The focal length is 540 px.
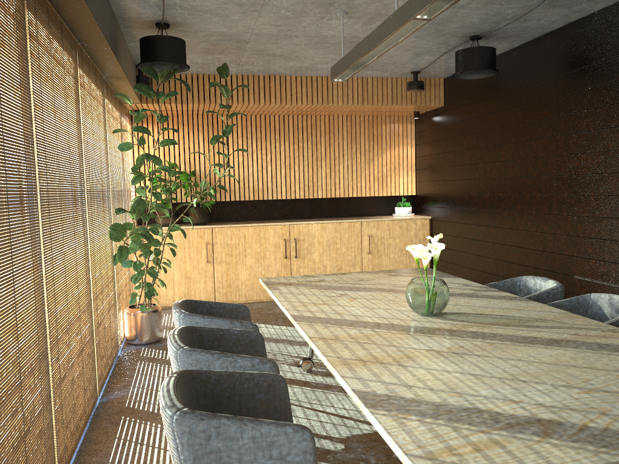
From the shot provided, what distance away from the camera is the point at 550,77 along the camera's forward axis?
19.8ft

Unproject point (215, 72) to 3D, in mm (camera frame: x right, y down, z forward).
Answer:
(-1336, -2272, 7619)

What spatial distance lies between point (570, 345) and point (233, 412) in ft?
6.00

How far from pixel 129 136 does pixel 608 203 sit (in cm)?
646

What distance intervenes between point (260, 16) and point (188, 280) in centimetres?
450

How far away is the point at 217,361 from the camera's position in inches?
120

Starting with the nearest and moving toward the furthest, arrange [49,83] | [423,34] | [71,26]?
[49,83] < [71,26] < [423,34]

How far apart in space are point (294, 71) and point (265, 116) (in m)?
1.67

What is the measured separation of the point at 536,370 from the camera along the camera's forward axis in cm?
251

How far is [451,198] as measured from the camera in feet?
27.8

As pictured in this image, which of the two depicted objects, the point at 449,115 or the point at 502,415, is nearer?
the point at 502,415

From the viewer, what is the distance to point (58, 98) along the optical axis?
3685 millimetres

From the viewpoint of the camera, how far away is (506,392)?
2.25 m

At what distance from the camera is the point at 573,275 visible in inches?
230

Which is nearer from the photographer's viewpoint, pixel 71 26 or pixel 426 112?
pixel 71 26

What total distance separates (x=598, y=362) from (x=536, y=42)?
4813 millimetres

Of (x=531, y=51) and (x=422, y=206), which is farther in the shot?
(x=422, y=206)

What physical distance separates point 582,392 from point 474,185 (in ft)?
19.1

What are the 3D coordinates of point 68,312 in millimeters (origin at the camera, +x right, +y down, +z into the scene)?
(-1664, 557, 3703)

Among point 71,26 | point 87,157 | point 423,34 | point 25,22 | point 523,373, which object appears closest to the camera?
point 523,373

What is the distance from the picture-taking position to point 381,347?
9.61 feet

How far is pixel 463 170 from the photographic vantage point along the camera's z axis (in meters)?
8.04

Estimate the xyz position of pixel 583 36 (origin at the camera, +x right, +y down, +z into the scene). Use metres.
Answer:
(2.82, -2.01, 5.52)
